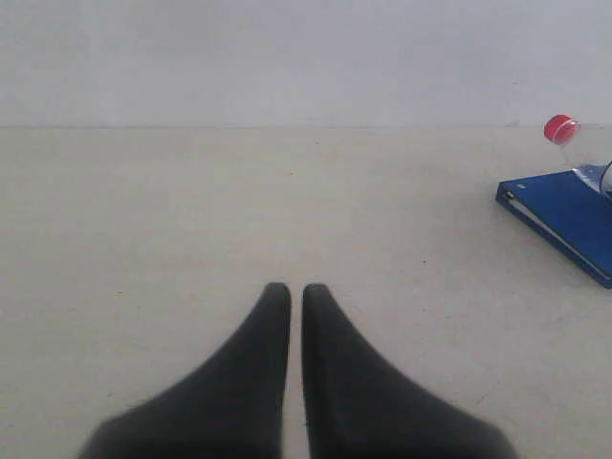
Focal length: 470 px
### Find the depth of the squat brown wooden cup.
not in the image

### At which pixel can you see a binder, and how far away, in mm?
(567, 216), 471 millimetres

### Is the spot at pixel (62, 230) farther from the camera than the spot at pixel (218, 176), or is it the other way around?
the spot at pixel (218, 176)

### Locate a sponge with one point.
no sponge visible

